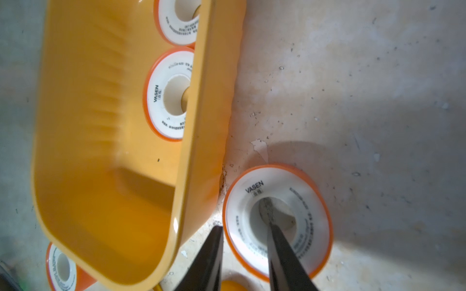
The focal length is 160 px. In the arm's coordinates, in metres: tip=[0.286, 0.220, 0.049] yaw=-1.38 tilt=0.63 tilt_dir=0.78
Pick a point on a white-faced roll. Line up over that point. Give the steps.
White-faced roll: at (305, 198)
Going straight down, the gripper lands at: (246, 225)
Offset right in the image ≈ 0.036 m
Offset up in the image ≈ 0.019 m
Image right, in the arm's axes = (cos(yaw), sin(yaw)) = (cos(-1.38), sin(-1.38)) = (0.190, -0.982)
Image up, in the arm's axes = (-sin(yaw), cos(yaw)) = (0.982, 0.190)
Move = offset right · image right + offset up · image up = 0.036 · (0.190, -0.982) + 0.019 · (0.982, 0.190) = (0.025, -0.032) m
Goal = tip + move = (0.286, 0.220) + (0.025, -0.032) = (0.311, 0.188) m
Length of the move = √(0.025² + (-0.032)²) = 0.041 m
Lined up before moving (within 0.02 m)? 0.041 ≥ 0.02, so no
